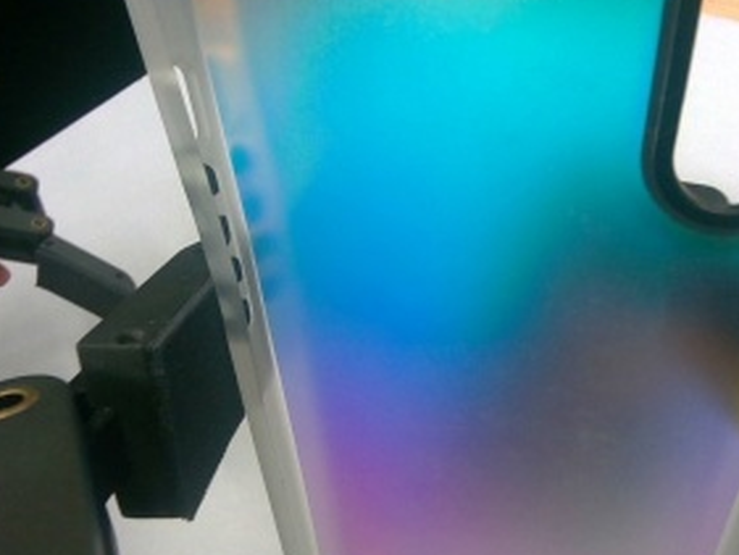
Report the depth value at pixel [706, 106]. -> 286 millimetres
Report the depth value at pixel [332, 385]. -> 76 millimetres
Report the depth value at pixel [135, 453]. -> 75 millimetres
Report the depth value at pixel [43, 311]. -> 357 millimetres
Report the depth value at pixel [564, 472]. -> 78 millimetres
